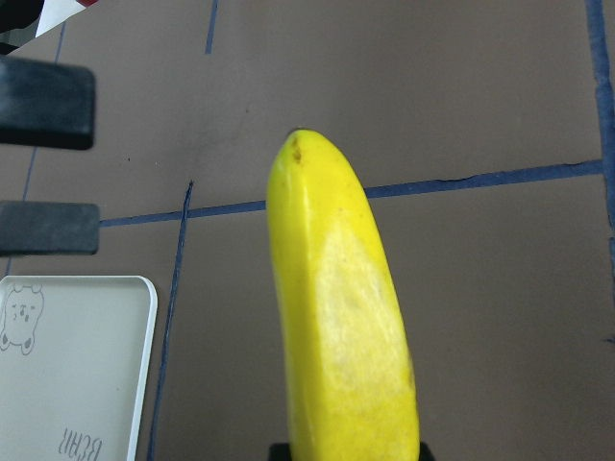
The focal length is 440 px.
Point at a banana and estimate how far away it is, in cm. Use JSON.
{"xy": [351, 394], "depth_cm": 11.9}
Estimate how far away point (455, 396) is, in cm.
30.6
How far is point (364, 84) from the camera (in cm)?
40.8
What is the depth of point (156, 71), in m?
0.60
